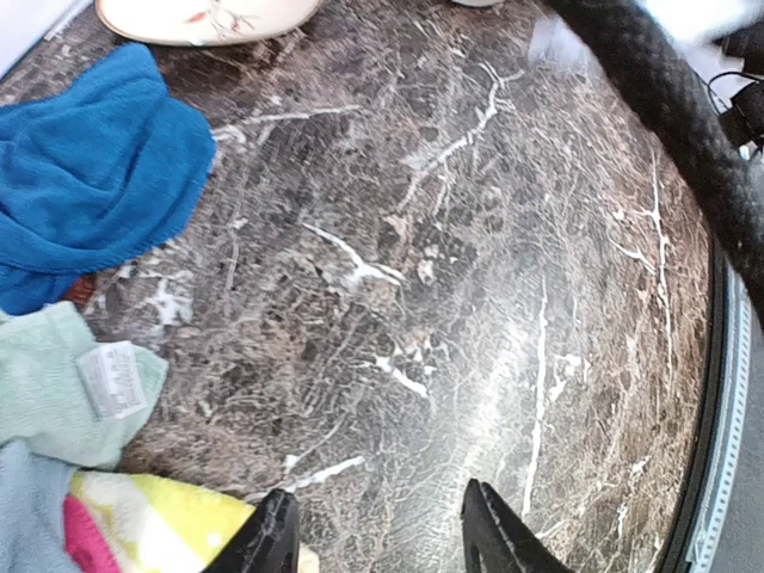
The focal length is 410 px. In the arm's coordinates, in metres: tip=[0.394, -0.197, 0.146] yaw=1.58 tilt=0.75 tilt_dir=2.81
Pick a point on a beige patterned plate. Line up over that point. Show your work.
Beige patterned plate: pixel (171, 23)
Where the gripper would land: (309, 449)
Error right in the picture ≈ -0.128 m
Error up in the picture ≈ 0.294 m
Picture right, in the arm's axes = (cos(yaw), sin(yaw)) = (cos(1.58), sin(1.58)) = (-0.009, 1.000)
Picture up, in the arm's axes = (-sin(yaw), cos(yaw)) = (-1.000, -0.009)
Move = error right × picture right + error up × picture up = -0.128 × (-0.009, 1.000) + 0.294 × (-1.000, -0.009) = (-0.293, -0.131) m
New position = tip + move = (0.394, -0.197) + (-0.293, -0.131) = (0.101, -0.328) m
Distance to move = √((-0.293)² + (-0.131)²) = 0.321 m
Lined up to begin with (within 0.02 m)? 0.321 ≥ 0.02, so no
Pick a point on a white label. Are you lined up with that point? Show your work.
White label: pixel (108, 367)
Where the gripper would land: (309, 449)
Error right in the picture ≈ -0.093 m
Error up in the picture ≈ 0.036 m
Picture right, in the arm's axes = (cos(yaw), sin(yaw)) = (cos(1.58), sin(1.58)) = (-0.009, 1.000)
Picture up, in the arm's axes = (-sin(yaw), cos(yaw)) = (-1.000, -0.009)
Move = error right × picture right + error up × picture up = -0.093 × (-0.009, 1.000) + 0.036 × (-1.000, -0.009) = (-0.035, -0.093) m
New position = tip + move = (0.394, -0.197) + (-0.035, -0.093) = (0.359, -0.290) m
Distance to move = √((-0.035)² + (-0.093)²) = 0.099 m
Lined up (within 0.02 m)? 0.099 ≥ 0.02, so no
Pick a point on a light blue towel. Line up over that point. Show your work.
Light blue towel: pixel (43, 504)
Where the gripper would land: (309, 449)
Error right in the picture ≈ -0.129 m
Error up in the picture ≈ -0.029 m
Picture right, in the arm's axes = (cos(yaw), sin(yaw)) = (cos(1.58), sin(1.58)) = (-0.009, 1.000)
Picture up, in the arm's axes = (-sin(yaw), cos(yaw)) = (-1.000, -0.009)
Move = error right × picture right + error up × picture up = -0.129 × (-0.009, 1.000) + (-0.029) × (-1.000, -0.009) = (0.030, -0.129) m
New position = tip + move = (0.394, -0.197) + (0.030, -0.129) = (0.424, -0.326) m
Distance to move = √(0.030² + (-0.129)²) = 0.132 m
Lined up to begin with (within 0.02 m)? 0.132 ≥ 0.02, so no
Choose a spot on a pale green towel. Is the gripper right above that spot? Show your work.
Pale green towel: pixel (45, 408)
Where the gripper would land: (309, 449)
Error right in the picture ≈ -0.121 m
Error up in the picture ≈ 0.016 m
Picture right, in the arm's axes = (cos(yaw), sin(yaw)) = (cos(1.58), sin(1.58)) = (-0.009, 1.000)
Picture up, in the arm's axes = (-sin(yaw), cos(yaw)) = (-1.000, -0.009)
Move = error right × picture right + error up × picture up = -0.121 × (-0.009, 1.000) + 0.016 × (-1.000, -0.009) = (-0.015, -0.121) m
New position = tip + move = (0.394, -0.197) + (-0.015, -0.121) = (0.379, -0.318) m
Distance to move = √((-0.015)² + (-0.121)²) = 0.122 m
Lined up (within 0.02 m)? 0.122 ≥ 0.02, so no
